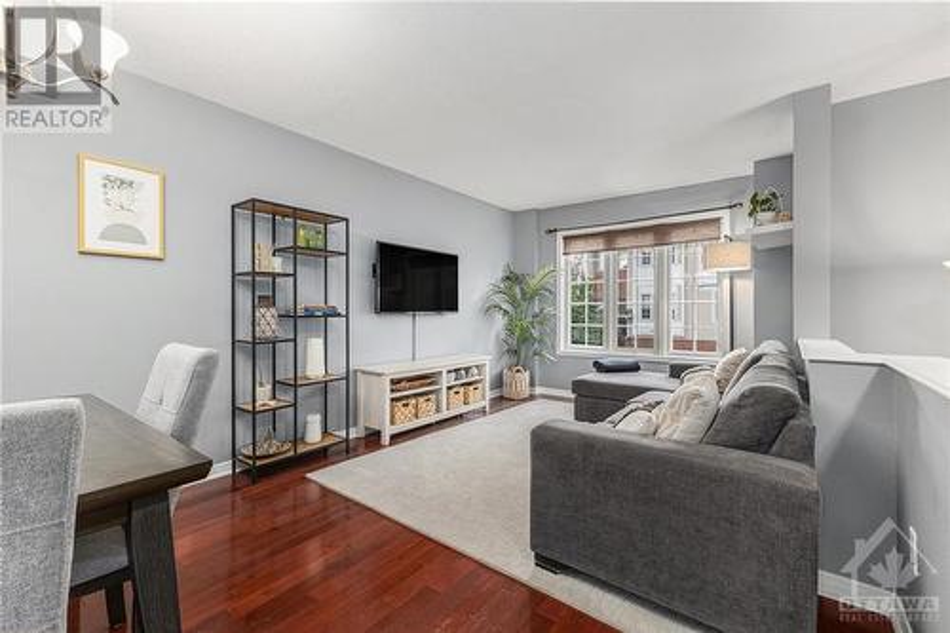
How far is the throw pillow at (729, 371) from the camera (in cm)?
272.7
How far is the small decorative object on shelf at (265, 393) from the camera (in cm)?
301.8
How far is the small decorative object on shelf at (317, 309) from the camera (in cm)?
325.1
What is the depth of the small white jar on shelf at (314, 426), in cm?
326.0
